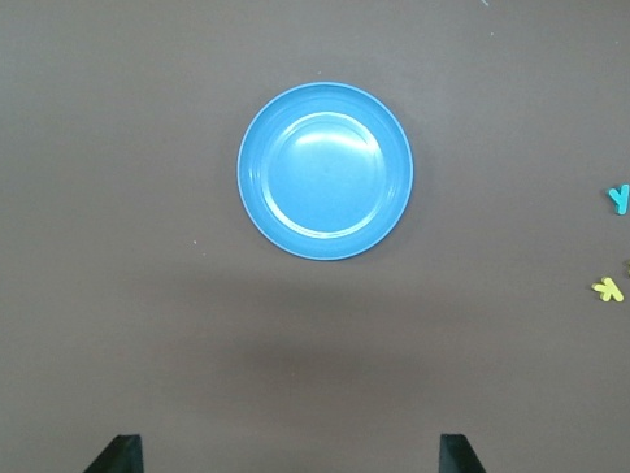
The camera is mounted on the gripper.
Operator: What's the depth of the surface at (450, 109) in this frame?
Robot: Approximately 57.1 centimeters.
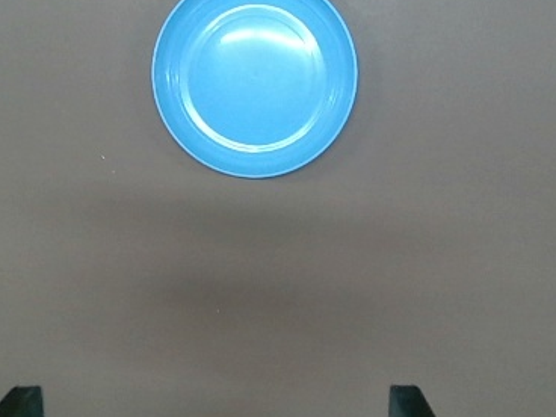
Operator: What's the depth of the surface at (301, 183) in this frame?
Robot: Approximately 59.8 centimeters.
